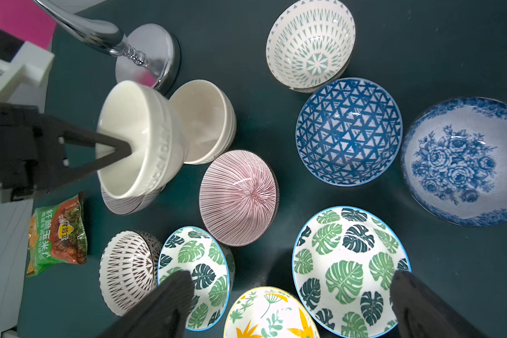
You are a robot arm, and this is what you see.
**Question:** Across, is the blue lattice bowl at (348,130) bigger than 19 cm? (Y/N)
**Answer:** N

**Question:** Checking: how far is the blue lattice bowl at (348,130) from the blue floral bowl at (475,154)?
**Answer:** 14.4 cm

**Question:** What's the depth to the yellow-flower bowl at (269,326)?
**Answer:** 29.0 cm

